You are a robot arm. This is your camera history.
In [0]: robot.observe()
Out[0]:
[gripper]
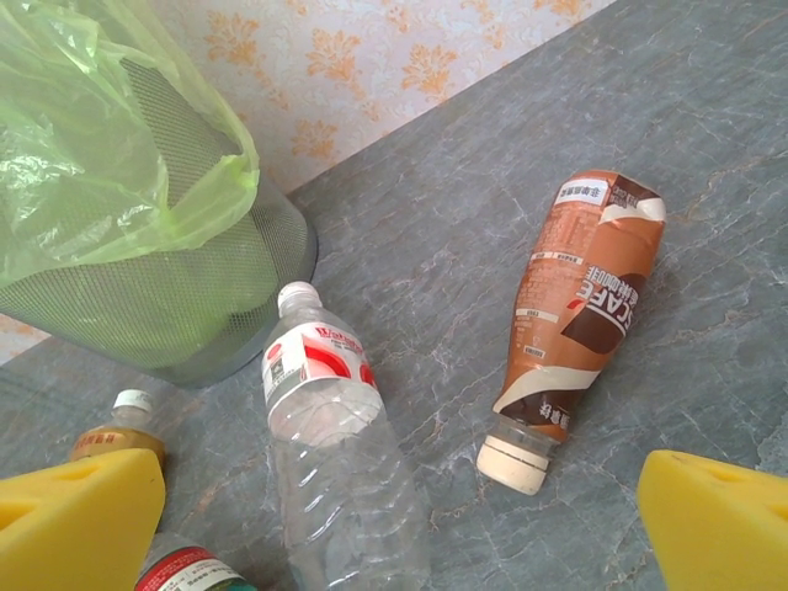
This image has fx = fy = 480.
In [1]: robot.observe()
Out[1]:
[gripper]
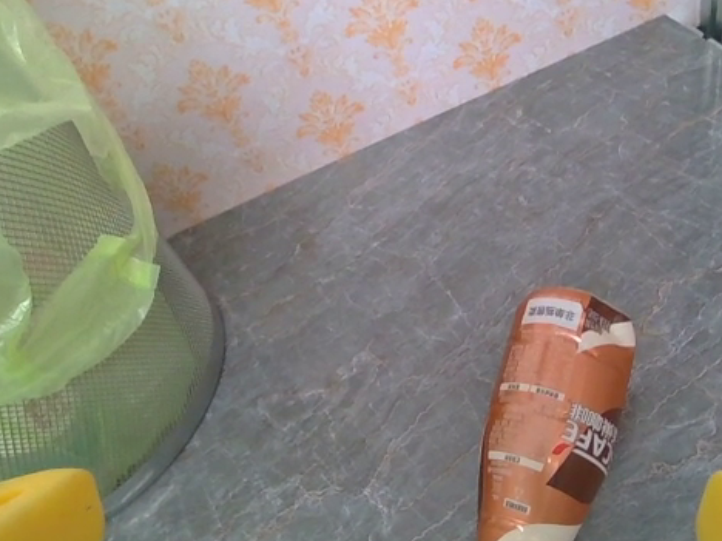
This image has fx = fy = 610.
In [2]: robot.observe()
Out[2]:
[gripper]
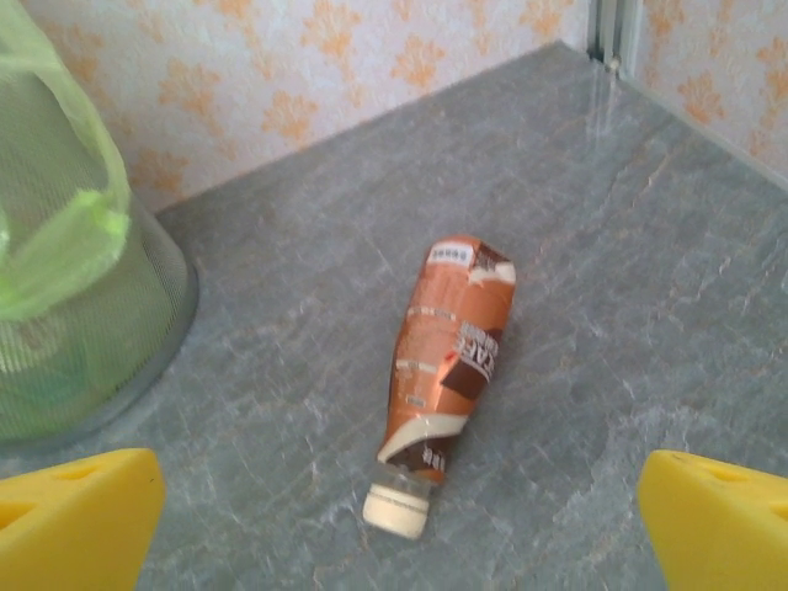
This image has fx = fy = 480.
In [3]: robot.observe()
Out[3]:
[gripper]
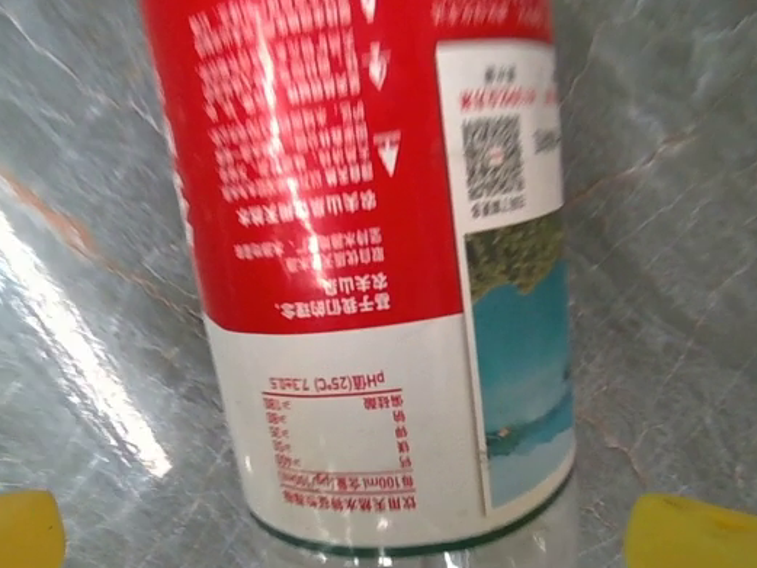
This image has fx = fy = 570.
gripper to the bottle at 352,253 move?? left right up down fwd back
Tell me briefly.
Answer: The bottle at 352,253 is 0.001 meters to the right, 0.046 meters up and 0.003 meters forward.
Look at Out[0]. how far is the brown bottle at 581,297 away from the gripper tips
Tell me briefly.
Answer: 0.162 meters.
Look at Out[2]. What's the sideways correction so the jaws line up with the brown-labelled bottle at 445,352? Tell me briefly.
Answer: Estimate: 0.025 meters to the right.
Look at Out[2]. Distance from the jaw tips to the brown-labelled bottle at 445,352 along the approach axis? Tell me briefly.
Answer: That'd be 0.146 meters.
